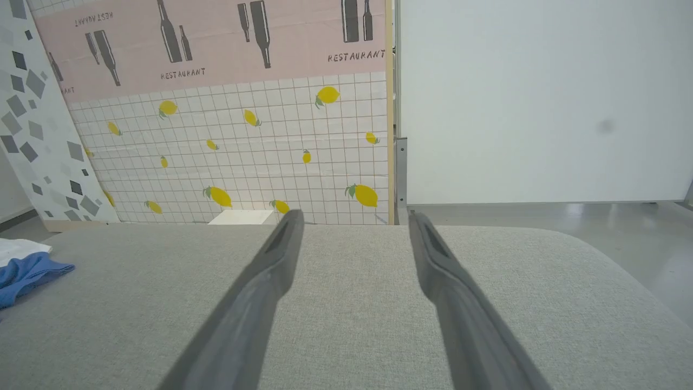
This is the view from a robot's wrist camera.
Between point (344,88) and point (87,217), the one more in the foreground is point (344,88).
Measured point to point, point (335,55) and point (344,88) are 10 cm apart.
Seen from the camera, point (117,174) lies at a depth of 113 cm.
